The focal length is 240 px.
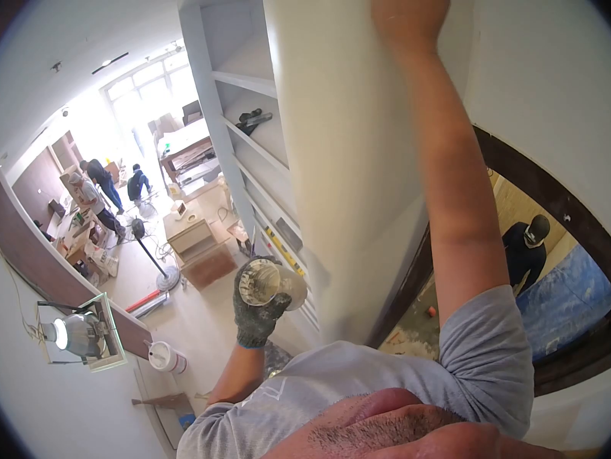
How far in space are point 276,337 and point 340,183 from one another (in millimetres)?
1959

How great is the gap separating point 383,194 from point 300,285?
0.721 ft

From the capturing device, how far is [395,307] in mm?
1095

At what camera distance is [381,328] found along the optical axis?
1289 mm

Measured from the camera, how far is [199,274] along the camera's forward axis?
225.1 cm

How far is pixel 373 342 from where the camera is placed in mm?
1498

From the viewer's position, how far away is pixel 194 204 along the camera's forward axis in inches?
82.45

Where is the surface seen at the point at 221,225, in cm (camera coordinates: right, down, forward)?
(-91.8, -4.0, 244.7)

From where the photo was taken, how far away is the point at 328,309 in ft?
2.443

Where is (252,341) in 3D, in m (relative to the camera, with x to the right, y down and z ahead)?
(-0.095, 0.196, 0.372)

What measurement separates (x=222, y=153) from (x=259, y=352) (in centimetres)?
110.5

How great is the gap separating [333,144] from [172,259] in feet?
9.274

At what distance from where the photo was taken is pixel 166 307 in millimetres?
2240

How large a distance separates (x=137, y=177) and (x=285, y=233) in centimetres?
355.5

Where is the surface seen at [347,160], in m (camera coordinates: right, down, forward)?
(0.066, -0.109, 0.356)

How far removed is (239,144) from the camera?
125.0 centimetres

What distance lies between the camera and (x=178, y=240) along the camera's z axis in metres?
1.952

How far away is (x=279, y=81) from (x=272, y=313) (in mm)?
342
